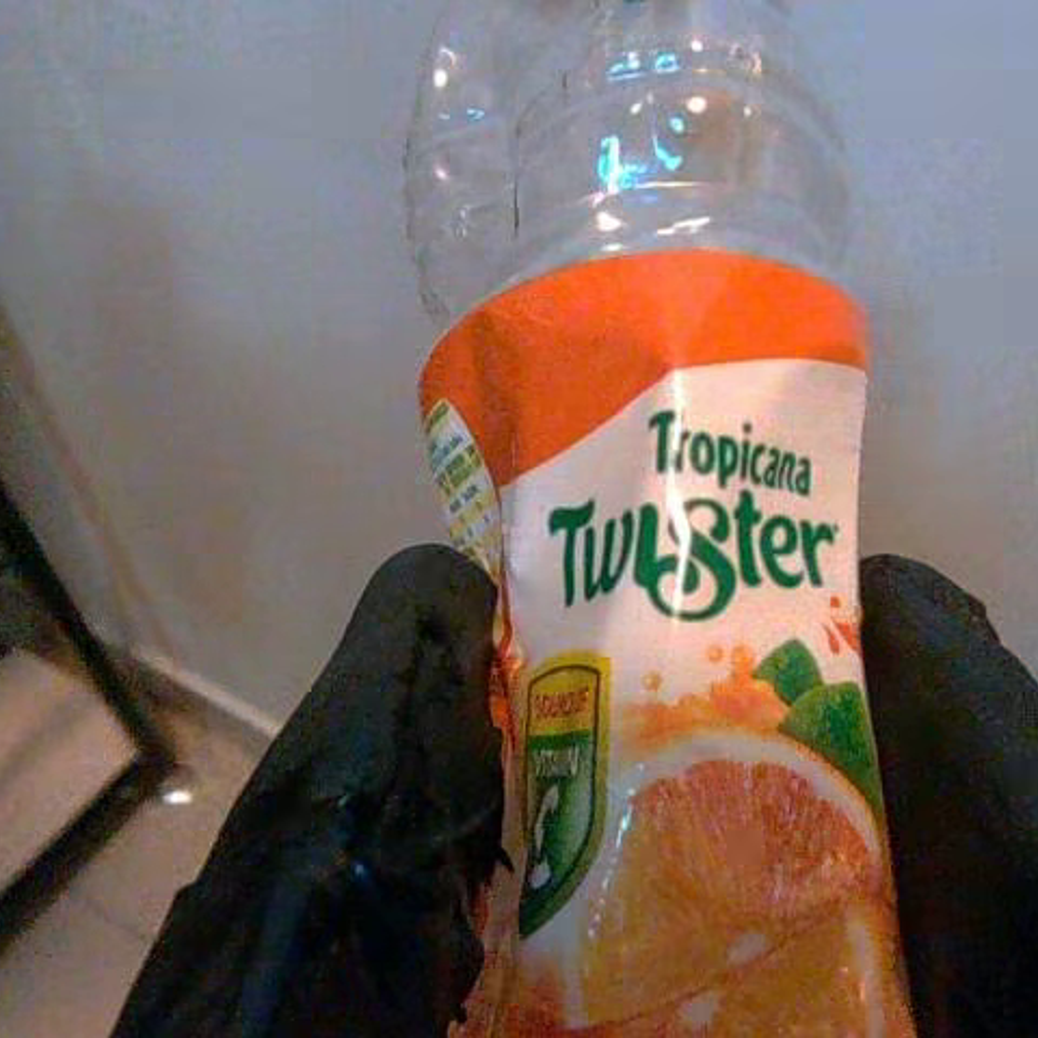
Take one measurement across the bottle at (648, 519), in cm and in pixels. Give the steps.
True size ≈ 4.2 cm
Edges: (452, 534), (855, 505)
Size in pixels = sqrt((855 - 452)^2 + (534 - 505)^2) = 404 px
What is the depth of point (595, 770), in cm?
7.0
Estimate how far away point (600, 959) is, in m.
0.065
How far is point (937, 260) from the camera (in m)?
0.224
